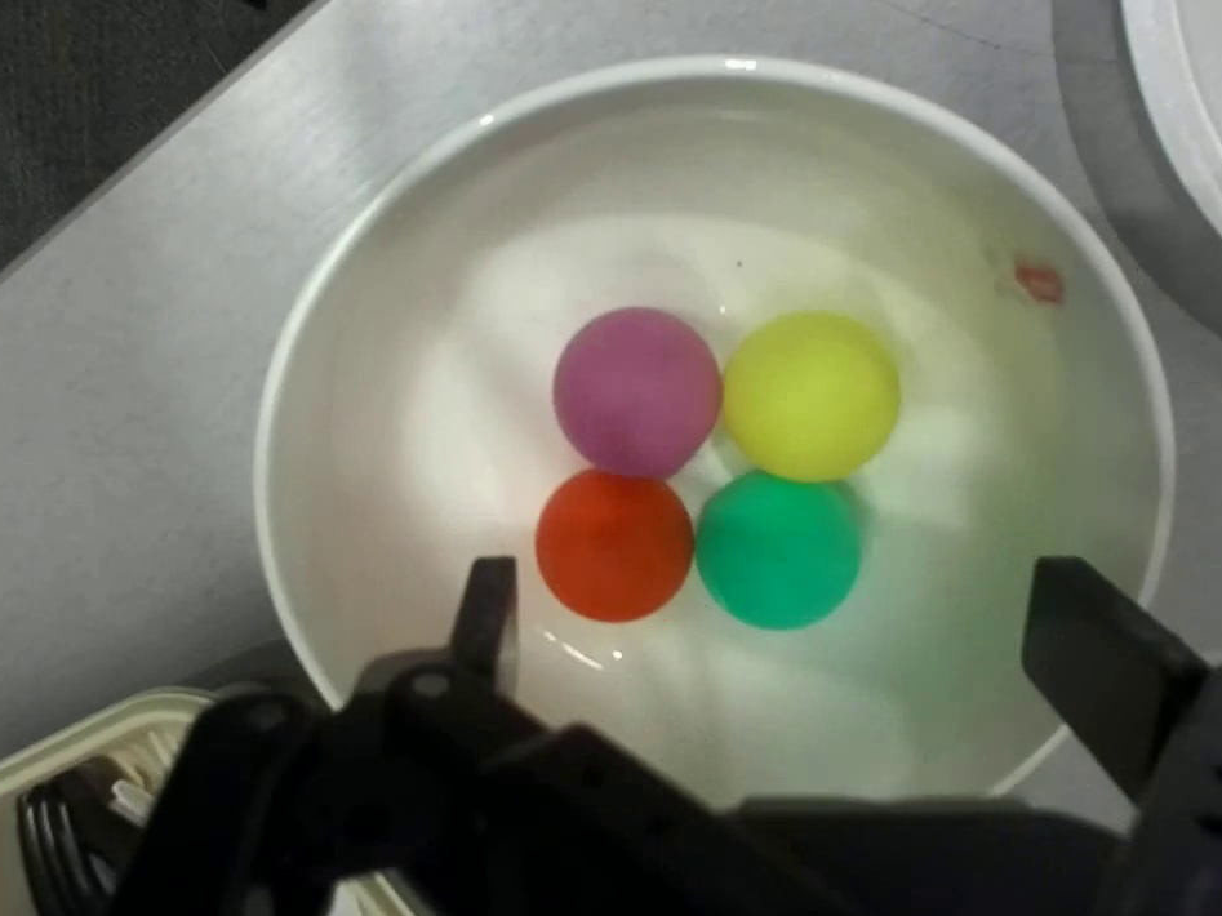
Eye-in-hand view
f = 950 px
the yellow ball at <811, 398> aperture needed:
0.040m
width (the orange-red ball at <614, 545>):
0.040m
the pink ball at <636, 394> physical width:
0.039m
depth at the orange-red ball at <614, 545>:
0.231m
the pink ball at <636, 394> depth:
0.213m
